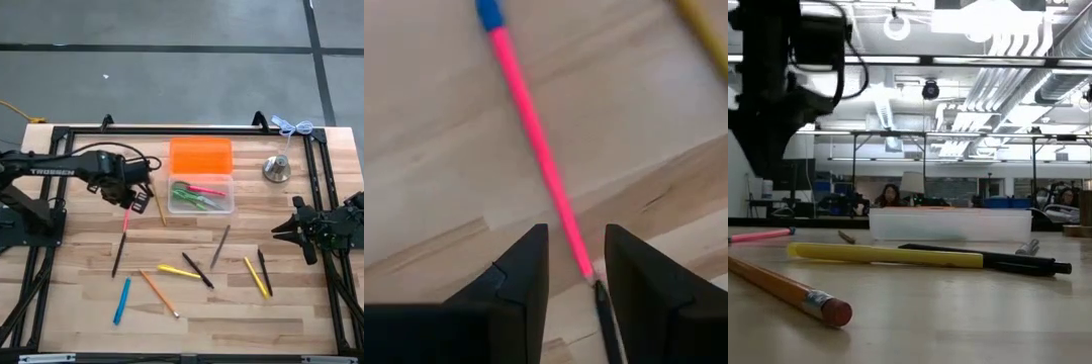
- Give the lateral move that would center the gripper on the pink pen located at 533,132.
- Maybe 0.020 m to the left.
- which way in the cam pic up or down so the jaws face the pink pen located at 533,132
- That's a move up.
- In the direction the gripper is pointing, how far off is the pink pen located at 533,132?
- Estimated 0.081 m.
